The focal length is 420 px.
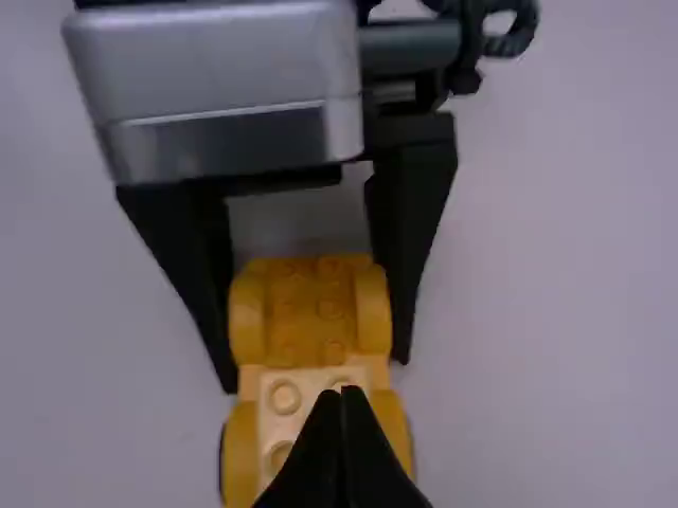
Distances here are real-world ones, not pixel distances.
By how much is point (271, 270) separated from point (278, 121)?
3.60 inches

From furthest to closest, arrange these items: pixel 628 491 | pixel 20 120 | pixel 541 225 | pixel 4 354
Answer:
1. pixel 20 120
2. pixel 541 225
3. pixel 4 354
4. pixel 628 491

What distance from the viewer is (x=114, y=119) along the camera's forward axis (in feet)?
0.199

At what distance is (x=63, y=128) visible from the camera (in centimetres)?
22.1

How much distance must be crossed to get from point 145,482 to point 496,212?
0.598 feet

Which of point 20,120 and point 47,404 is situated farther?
point 20,120

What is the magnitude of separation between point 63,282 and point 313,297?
0.377ft

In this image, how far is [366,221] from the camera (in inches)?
7.67

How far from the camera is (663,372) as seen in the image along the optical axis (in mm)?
162

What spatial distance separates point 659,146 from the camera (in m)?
0.219

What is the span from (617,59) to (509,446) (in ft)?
0.796

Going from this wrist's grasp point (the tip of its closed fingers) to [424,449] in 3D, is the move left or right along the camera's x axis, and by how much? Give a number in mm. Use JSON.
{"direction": "right", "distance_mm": 30}

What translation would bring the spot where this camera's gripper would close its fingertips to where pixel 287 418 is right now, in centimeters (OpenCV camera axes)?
(-1.7, 1.6, 3.6)

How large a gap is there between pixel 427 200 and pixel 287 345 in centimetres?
6.6

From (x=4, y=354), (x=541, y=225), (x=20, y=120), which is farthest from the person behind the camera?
(x=20, y=120)

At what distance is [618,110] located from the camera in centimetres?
23.2

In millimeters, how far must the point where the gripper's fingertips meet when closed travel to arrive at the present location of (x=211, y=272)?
62

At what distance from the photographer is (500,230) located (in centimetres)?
19.3

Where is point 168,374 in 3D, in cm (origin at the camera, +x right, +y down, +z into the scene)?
(-6.7, 4.5, 16.1)

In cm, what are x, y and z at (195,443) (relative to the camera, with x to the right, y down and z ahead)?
(-5.2, 6.7, 14.9)

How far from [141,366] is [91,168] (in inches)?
4.34

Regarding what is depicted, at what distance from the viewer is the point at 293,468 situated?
60mm

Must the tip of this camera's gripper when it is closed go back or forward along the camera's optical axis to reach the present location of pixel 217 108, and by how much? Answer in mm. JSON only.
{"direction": "back", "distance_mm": 33}

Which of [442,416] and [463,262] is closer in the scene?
[442,416]

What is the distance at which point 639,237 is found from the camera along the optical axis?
192mm

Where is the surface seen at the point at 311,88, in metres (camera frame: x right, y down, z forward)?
(-0.004, -0.025, 0.062)
